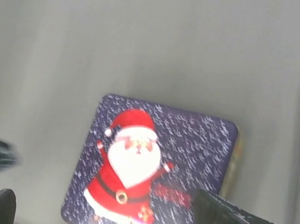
How much further along its pointing direction must the tool tip go to reach the level of the tin at x=149, y=182?
A. 22.6 centimetres
B. 10.4 centimetres
B. 10.4 centimetres
which way to nudge the arm for the tin at x=149, y=182, left or right
A. right
B. left
A. right
